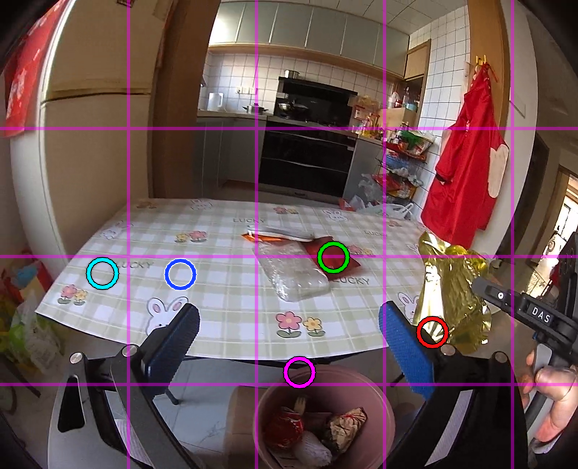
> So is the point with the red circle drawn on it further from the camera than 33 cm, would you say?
no
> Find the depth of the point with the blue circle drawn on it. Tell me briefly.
That's 39.2 cm.
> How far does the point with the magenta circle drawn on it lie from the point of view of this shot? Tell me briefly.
It's roughly 36.8 cm from the lens.
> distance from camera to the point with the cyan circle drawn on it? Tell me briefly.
Approximately 33.3 cm.
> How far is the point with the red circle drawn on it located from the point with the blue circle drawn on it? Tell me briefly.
Estimated: 41.4 cm.
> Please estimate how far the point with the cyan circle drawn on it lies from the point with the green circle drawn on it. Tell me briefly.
The distance is about 50.8 cm.
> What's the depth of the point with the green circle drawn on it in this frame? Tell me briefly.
Somewhere near 48.8 cm.
